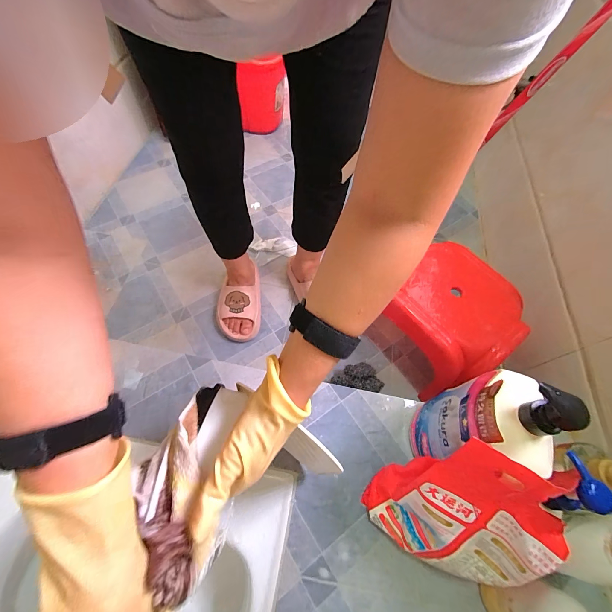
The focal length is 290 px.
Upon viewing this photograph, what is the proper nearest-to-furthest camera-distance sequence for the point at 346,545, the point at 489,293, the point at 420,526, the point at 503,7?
the point at 503,7 < the point at 420,526 < the point at 346,545 < the point at 489,293

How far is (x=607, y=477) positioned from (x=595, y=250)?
0.452 meters

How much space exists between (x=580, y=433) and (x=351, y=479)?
43.9 centimetres

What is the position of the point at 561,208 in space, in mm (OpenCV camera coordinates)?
(613, -235, 691)

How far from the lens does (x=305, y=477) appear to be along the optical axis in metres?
0.505

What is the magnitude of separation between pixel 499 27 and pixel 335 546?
614mm

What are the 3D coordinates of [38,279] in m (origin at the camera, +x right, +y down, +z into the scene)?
(-0.168, -0.017, 0.181)

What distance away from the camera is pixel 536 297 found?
28.53 inches

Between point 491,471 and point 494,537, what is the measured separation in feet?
0.331

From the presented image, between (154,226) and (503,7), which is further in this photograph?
(154,226)

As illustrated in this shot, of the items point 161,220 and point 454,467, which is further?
point 161,220

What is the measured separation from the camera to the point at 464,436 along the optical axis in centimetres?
37.9

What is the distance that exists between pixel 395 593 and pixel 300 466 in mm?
227

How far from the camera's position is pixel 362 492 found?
502 millimetres

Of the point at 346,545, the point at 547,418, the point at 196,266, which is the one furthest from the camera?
the point at 196,266

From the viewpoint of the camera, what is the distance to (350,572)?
0.452 metres

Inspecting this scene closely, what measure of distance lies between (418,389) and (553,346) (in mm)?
308

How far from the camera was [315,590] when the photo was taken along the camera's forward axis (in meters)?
0.442

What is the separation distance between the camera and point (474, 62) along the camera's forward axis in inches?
5.50

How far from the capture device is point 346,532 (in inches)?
18.58

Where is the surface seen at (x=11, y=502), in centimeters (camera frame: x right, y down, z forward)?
(-50.1, 33.5, 49.2)

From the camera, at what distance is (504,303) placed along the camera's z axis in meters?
0.610

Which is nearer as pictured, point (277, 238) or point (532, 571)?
point (532, 571)
